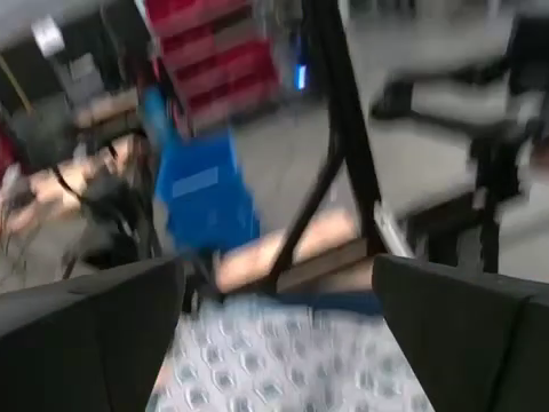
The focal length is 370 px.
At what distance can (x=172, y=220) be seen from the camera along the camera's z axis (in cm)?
190.0

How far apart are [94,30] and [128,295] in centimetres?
400.2

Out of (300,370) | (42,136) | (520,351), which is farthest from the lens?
(42,136)

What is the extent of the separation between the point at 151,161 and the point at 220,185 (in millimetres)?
657

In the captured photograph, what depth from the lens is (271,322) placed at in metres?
0.393

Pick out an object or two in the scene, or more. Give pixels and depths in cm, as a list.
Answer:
- patterned cloth [280, 361]: 36.0 cm

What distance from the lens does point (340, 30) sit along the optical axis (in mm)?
442

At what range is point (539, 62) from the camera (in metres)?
0.548

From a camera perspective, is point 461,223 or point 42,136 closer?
point 461,223

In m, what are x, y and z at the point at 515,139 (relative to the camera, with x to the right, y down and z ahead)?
(0.361, -0.101, 0.581)

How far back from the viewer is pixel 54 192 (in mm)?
1755

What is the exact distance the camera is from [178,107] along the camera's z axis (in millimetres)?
3685

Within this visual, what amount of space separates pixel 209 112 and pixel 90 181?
3468 millimetres

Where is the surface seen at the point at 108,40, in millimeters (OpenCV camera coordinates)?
(-1571, -1556, 3377)

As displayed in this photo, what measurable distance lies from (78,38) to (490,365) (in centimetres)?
408.8

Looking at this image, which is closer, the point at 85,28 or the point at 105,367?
the point at 105,367

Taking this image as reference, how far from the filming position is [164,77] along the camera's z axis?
3550 mm

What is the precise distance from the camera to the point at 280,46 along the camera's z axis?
3.570 m
